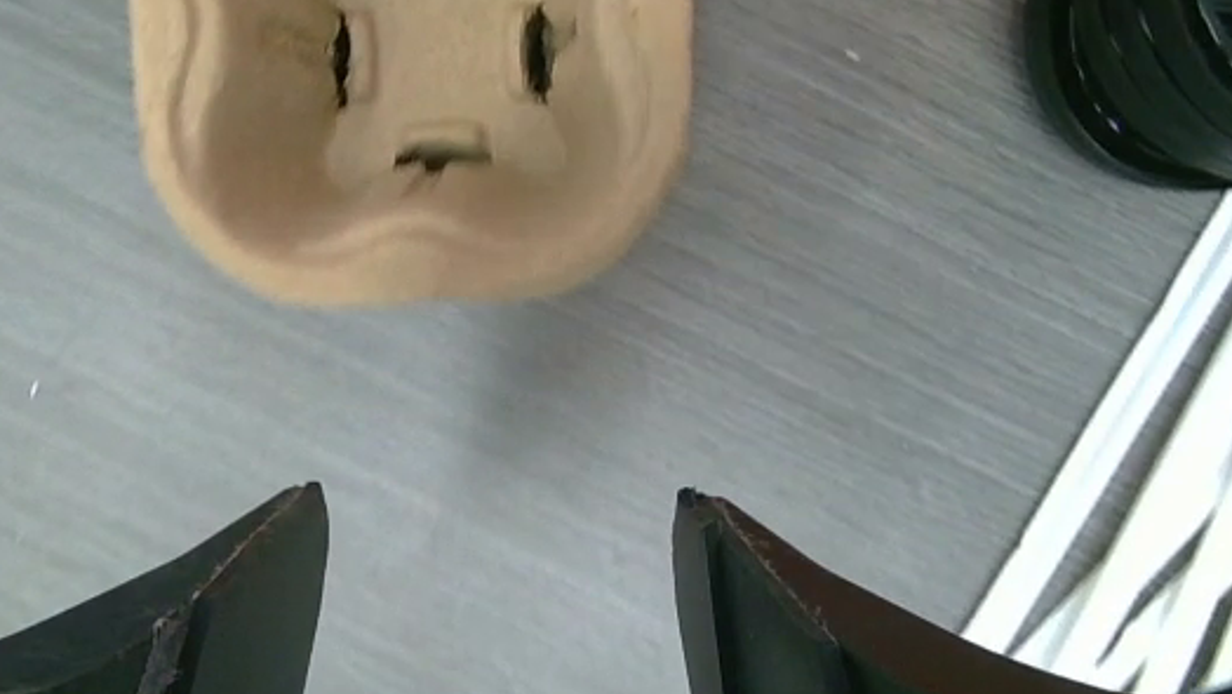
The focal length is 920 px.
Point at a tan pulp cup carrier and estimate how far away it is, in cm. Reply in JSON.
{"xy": [412, 55], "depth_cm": 20.8}
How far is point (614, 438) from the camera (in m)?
0.276
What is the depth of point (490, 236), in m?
0.177
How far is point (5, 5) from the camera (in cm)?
27.6
